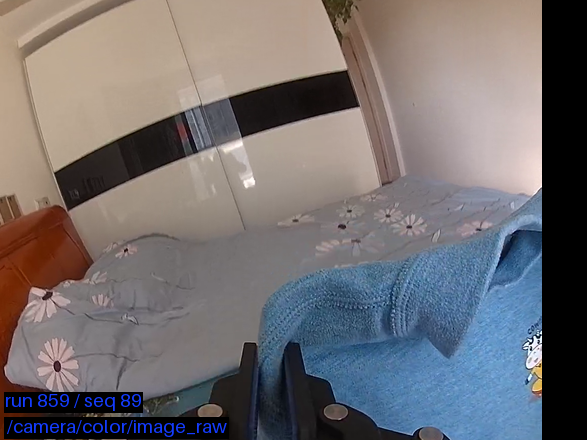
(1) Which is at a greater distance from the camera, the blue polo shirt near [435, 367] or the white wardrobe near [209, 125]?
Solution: The white wardrobe
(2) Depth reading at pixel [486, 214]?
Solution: Roughly 95.3 centimeters
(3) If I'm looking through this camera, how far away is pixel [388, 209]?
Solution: Roughly 144.1 centimeters
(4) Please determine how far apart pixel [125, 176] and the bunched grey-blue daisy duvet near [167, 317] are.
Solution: Roughly 118.0 centimeters
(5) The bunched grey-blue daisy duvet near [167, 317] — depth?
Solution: Roughly 97.5 centimeters
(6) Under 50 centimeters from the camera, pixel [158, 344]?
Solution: No
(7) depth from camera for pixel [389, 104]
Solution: Roughly 338.2 centimeters
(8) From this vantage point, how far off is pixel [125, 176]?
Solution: Roughly 180.5 centimeters
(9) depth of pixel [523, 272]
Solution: Roughly 12.4 centimeters
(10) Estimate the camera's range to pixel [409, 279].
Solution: Roughly 11.3 centimeters
